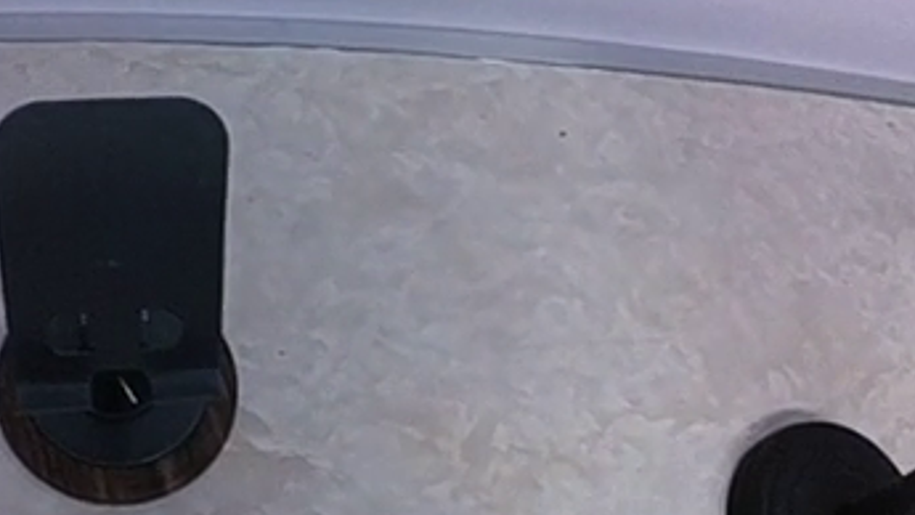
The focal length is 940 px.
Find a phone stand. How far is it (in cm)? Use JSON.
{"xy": [112, 290], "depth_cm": 27.2}
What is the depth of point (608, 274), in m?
0.444
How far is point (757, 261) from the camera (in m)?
0.478
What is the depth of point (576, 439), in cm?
39.0
